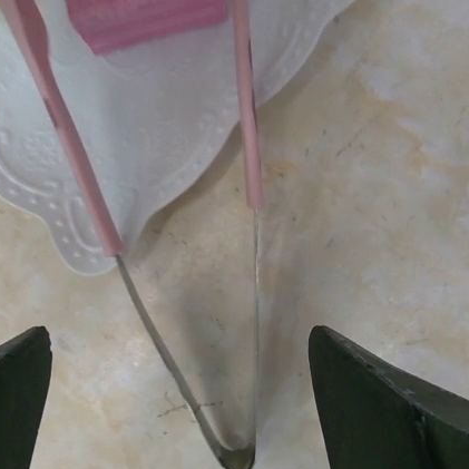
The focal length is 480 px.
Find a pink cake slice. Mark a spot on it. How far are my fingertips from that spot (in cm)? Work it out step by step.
Where the fingertips would meet: pixel (180, 337), depth ≈ 14.9 cm
Pink cake slice: pixel (115, 25), depth ≈ 21.2 cm
Forward = object depth - fingertip depth = 21.2 - 14.9 = 6.3 cm
Right of the fingertips ≈ -3.1 cm
Down from the fingertips ≈ -12.9 cm
Distance = √(forward² + right² + down²) = √(6.3² + (-3.1)² + (-12.9)²) = 14.7 cm
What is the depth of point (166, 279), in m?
0.231
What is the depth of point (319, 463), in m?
0.221
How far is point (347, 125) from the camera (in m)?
0.216
